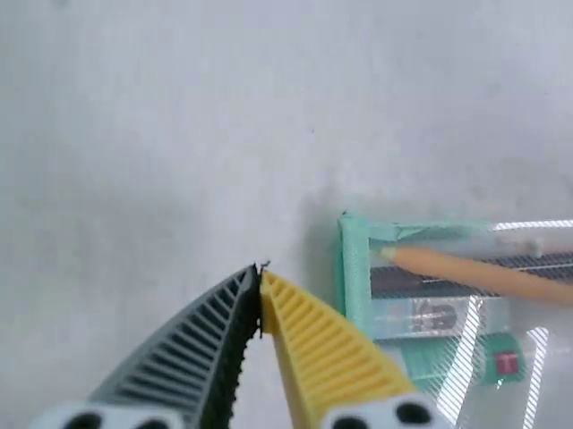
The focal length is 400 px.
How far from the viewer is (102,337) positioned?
0.205 m

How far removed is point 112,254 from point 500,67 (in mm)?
239

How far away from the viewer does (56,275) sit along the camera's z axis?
8.22 inches

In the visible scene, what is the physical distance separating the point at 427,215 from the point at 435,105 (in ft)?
0.209

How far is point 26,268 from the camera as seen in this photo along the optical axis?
0.208m

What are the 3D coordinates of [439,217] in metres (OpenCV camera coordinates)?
(0.082, 0.001, 0.219)

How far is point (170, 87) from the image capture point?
22.4cm

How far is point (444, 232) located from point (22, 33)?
0.827 feet

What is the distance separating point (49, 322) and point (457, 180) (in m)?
0.227

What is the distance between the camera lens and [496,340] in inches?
8.30

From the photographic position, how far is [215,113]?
22.3 centimetres

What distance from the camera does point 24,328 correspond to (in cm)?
20.4

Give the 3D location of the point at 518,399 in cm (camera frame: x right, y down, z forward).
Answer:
(11.9, 9.5, 20.8)

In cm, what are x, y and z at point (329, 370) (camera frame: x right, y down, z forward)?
(1.0, 3.5, 9.2)

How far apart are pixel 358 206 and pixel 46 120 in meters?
0.174

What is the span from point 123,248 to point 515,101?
0.231 m

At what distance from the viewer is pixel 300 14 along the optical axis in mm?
231

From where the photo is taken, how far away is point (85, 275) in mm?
210
